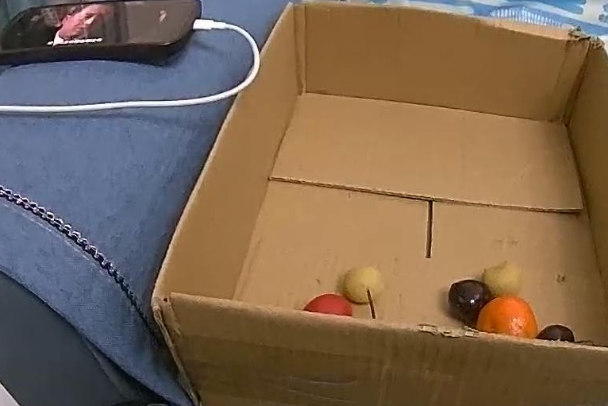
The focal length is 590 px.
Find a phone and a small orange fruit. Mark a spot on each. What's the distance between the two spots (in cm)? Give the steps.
Phone: pixel (105, 29), depth ≈ 36.7 cm
Small orange fruit: pixel (507, 313), depth ≈ 36.2 cm
Difference across the image ≈ 33.9 cm
Depth difference = 36.7 - 36.2 = 0.5 cm
Distance = √(difference across the image² + depth difference²) = √(33.9² + 0.5²) = 33.9 cm
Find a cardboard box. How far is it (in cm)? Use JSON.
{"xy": [432, 148], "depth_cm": 52.2}
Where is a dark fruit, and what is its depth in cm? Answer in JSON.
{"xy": [467, 295], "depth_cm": 38.8}
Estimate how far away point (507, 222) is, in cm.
46.7
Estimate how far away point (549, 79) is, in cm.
51.8
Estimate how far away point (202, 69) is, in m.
0.39
